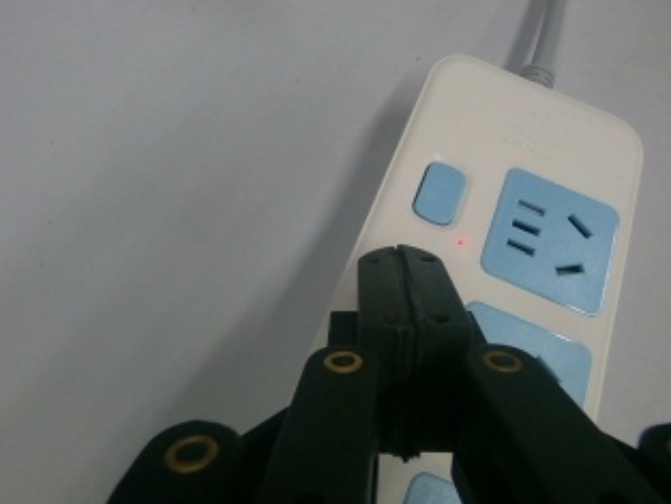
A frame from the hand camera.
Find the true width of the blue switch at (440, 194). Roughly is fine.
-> 1 centimeter
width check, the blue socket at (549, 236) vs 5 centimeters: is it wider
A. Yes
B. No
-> B
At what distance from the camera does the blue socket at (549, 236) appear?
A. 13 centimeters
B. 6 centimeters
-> A
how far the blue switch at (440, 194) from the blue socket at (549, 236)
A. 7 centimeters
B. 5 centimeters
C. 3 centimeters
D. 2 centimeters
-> C
